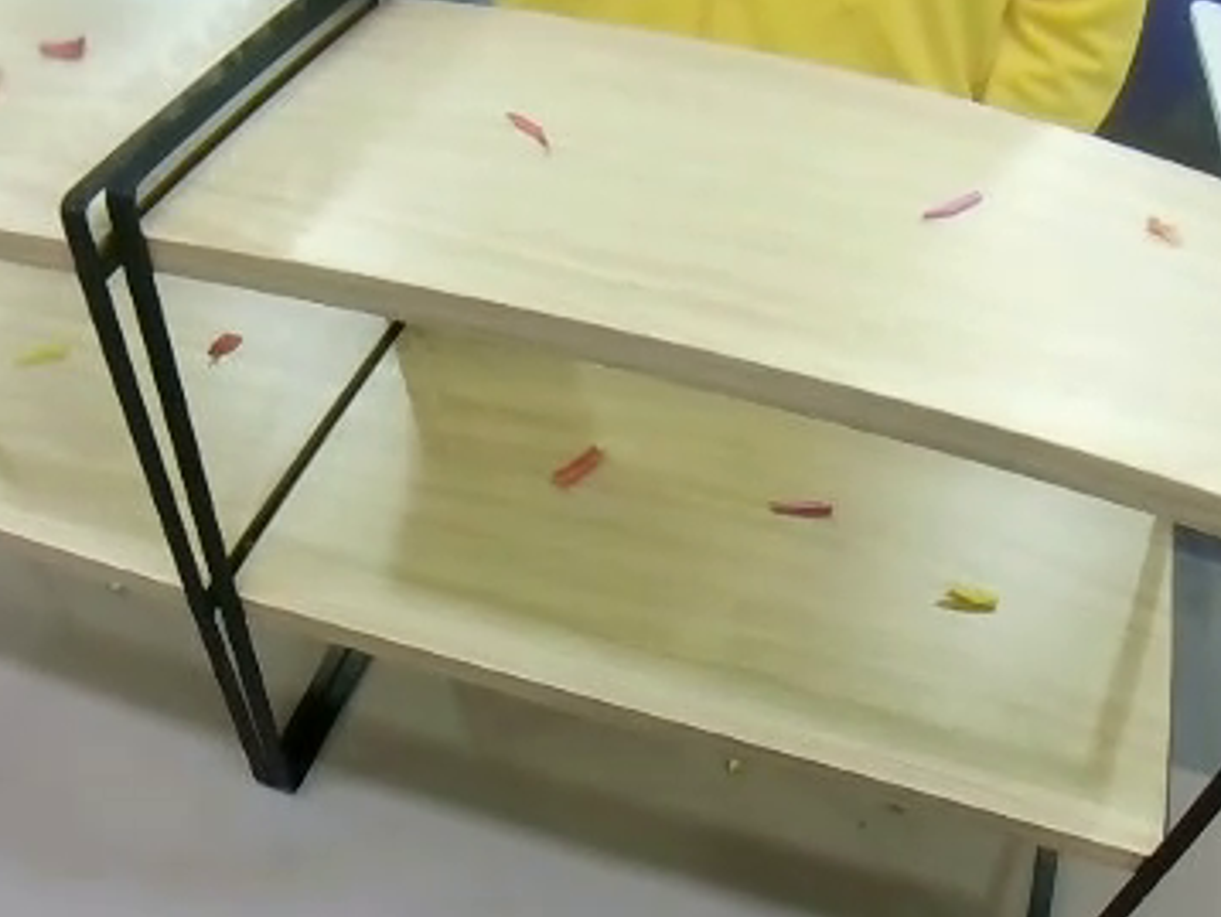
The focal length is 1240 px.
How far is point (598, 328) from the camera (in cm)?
34.0
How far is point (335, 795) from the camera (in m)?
0.636
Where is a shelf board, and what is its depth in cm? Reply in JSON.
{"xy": [642, 591], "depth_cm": 51.3}
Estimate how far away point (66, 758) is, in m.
0.643
